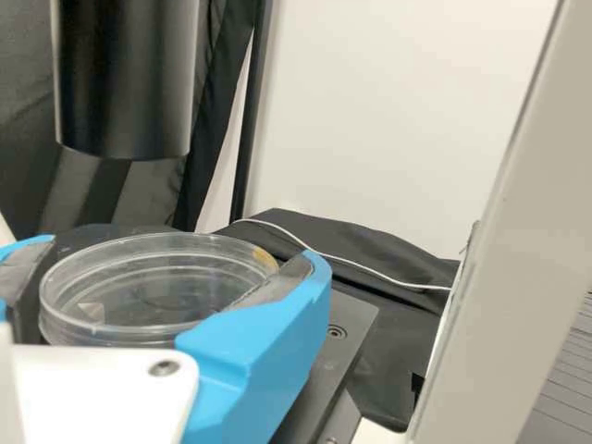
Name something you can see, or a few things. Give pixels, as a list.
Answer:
- stage [350,319]
- dish [157,289]

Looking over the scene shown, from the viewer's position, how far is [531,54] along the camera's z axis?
76.7 cm

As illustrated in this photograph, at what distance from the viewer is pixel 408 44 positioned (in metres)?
0.85

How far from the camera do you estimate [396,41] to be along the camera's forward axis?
85.6 cm

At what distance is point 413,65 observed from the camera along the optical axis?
2.817 ft

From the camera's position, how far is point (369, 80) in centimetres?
90.2

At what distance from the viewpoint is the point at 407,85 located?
875 millimetres
